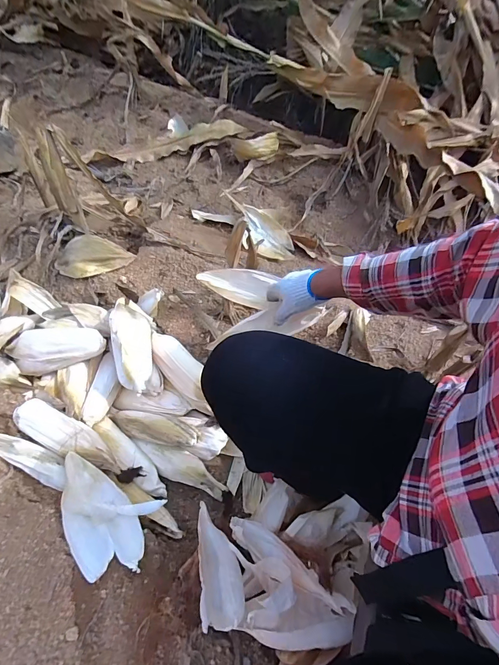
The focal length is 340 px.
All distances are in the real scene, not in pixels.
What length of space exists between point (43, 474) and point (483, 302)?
2.318ft

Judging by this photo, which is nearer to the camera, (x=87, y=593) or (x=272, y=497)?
(x=87, y=593)

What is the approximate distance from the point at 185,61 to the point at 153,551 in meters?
2.092

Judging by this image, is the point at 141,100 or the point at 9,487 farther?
the point at 141,100

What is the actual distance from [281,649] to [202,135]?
1.439 m

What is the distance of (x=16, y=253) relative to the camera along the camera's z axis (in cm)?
94.7

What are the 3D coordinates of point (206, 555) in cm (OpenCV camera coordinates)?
(-7.1, 36.9, 52.2)

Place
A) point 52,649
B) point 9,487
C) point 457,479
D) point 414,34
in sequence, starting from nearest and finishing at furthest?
point 457,479 → point 52,649 → point 9,487 → point 414,34

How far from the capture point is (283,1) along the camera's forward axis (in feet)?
4.612

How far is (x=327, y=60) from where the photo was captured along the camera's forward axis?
3.978 feet

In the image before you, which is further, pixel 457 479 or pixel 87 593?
pixel 87 593

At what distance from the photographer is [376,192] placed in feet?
3.875

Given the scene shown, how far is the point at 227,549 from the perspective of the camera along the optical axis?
1.684 feet

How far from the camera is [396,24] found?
1391 mm

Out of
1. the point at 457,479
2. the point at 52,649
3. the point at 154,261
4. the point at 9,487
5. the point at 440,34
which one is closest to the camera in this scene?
the point at 457,479

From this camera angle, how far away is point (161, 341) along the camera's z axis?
77.0 centimetres

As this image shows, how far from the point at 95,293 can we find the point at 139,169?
0.653 metres

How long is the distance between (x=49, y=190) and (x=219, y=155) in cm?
62.0

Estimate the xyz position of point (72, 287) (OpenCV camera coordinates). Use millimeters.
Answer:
(-457, -104, 887)

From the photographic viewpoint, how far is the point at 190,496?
2.260ft

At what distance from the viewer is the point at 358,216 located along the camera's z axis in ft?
3.876

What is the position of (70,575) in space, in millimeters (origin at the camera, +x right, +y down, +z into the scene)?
(-270, 370, 473)

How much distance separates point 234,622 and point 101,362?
574mm
